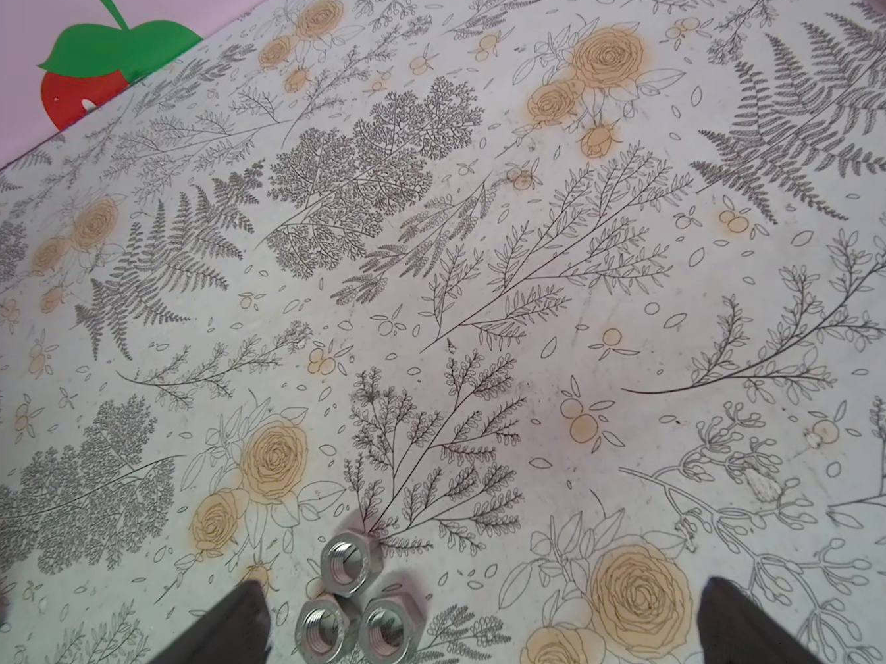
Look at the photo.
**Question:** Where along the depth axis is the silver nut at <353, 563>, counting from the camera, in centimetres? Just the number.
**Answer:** 20.1

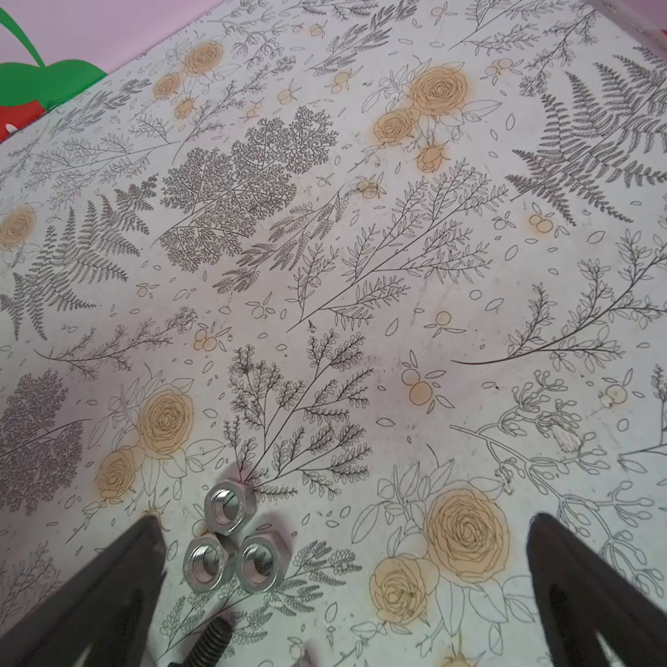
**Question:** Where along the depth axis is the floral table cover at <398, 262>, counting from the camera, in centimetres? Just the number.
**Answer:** 23.5

